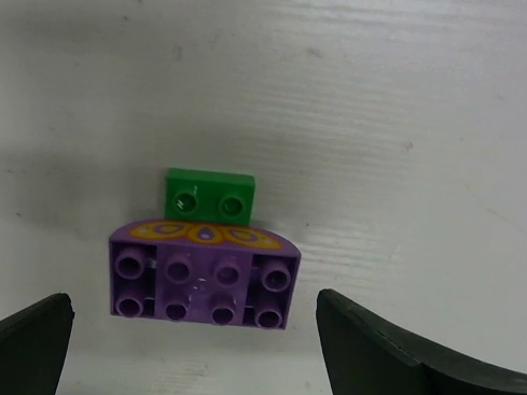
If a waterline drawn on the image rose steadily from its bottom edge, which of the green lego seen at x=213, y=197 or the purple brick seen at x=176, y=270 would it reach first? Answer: the purple brick
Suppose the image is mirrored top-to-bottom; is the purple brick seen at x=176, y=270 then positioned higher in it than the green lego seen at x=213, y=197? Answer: yes
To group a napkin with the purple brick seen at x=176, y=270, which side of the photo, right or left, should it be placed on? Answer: left
